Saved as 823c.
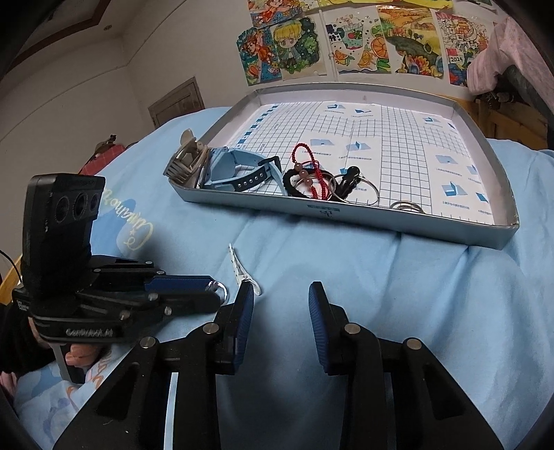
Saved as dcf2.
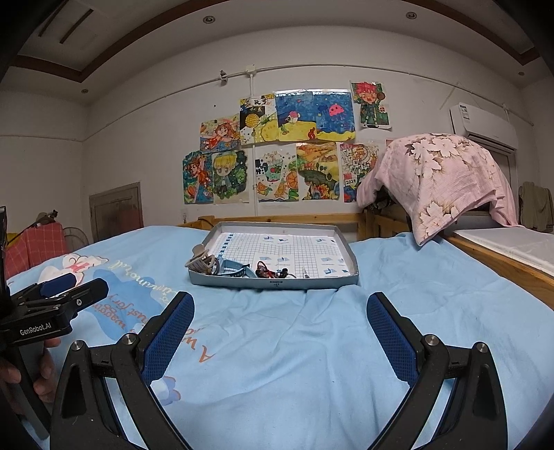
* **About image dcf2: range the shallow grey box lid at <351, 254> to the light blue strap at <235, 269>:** 264 millimeters
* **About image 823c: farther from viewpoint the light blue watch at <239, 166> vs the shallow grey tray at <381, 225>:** the light blue watch
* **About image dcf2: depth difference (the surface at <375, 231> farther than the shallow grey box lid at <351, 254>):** 693 millimeters
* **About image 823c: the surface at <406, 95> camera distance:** 233 millimeters
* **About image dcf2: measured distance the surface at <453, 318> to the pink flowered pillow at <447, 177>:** 456 millimeters
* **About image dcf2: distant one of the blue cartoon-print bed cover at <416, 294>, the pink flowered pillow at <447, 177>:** the pink flowered pillow
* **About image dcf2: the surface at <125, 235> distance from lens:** 558 millimeters
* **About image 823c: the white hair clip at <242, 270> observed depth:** 154 millimeters
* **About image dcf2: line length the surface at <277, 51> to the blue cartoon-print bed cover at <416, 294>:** 1693 millimeters
